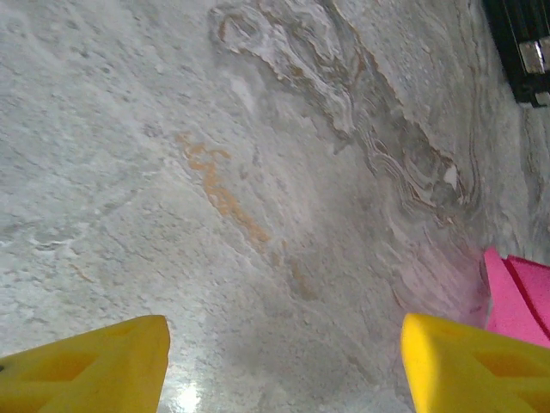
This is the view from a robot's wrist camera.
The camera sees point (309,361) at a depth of 8.3 inches.
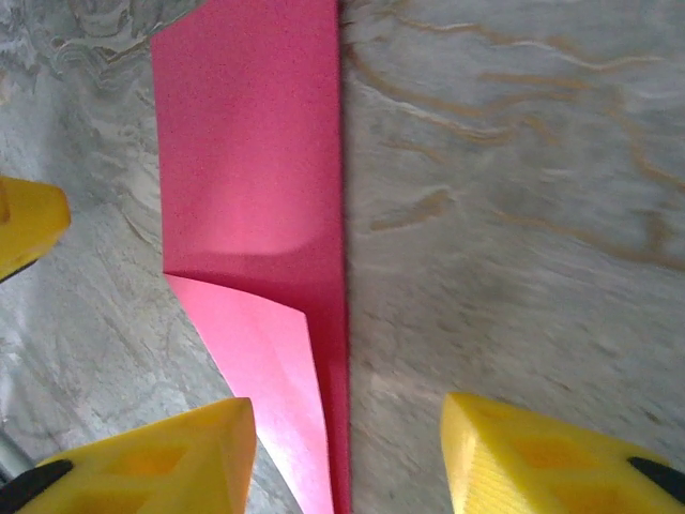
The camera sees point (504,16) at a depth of 3.6 inches.
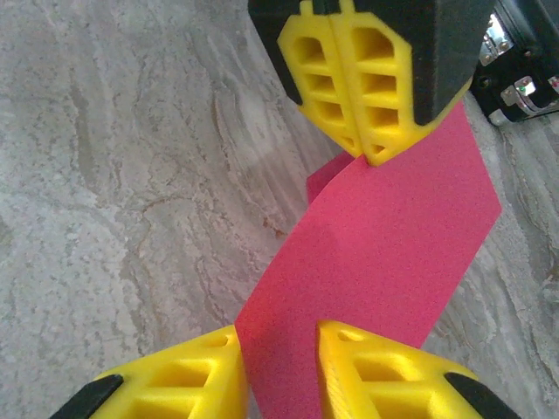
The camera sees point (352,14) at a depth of 3.0 inches.
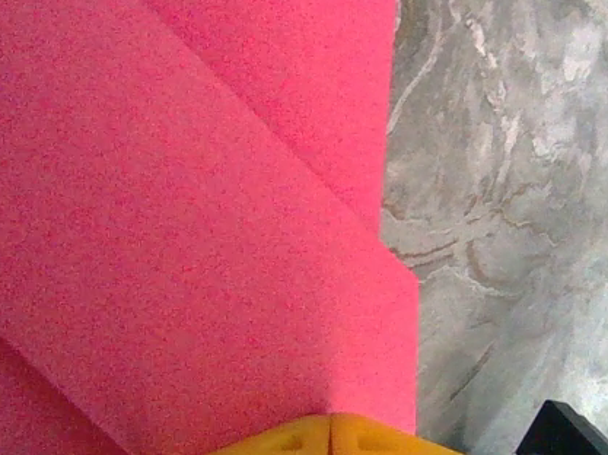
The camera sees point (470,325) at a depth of 6.0 inches.
